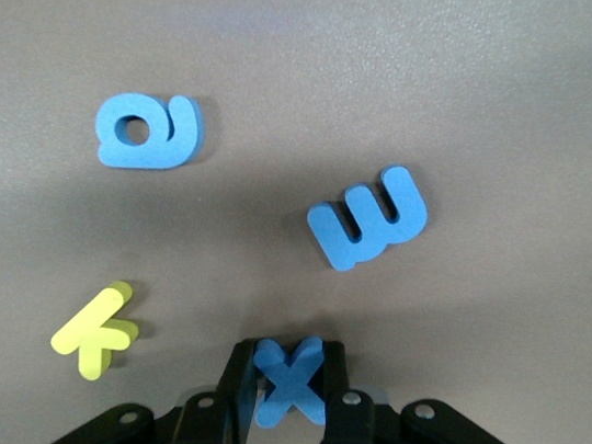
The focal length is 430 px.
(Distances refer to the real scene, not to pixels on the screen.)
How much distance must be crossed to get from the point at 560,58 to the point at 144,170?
0.468 feet

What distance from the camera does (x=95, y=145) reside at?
5.79 inches

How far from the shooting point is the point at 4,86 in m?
0.145

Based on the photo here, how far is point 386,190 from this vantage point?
14.4 centimetres

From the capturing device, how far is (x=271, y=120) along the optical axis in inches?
5.55

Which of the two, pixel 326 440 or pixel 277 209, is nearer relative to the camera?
pixel 326 440

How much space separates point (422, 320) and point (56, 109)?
14.7cm

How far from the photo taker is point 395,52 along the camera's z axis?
133 millimetres

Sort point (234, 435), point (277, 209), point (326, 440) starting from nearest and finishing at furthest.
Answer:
point (326, 440) → point (234, 435) → point (277, 209)

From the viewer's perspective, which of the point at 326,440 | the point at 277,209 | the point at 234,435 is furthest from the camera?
the point at 277,209

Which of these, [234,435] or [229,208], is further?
[229,208]

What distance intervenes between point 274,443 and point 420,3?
0.552ft

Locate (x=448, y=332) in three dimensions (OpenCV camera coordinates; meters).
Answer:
(0.056, 0.041, 0.154)

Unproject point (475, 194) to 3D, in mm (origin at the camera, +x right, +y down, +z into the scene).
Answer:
(61, -9, 142)

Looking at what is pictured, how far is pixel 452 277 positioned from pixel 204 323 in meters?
0.092

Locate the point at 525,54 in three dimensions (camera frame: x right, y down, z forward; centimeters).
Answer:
(7.4, -5.4, 13.0)

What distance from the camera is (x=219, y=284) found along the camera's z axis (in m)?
0.156

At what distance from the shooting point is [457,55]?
0.433 feet

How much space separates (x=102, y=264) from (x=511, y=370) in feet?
0.511

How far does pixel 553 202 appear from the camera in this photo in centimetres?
14.0

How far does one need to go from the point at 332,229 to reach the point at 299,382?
5.6cm

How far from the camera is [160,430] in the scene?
11.5 cm

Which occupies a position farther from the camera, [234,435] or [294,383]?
[294,383]
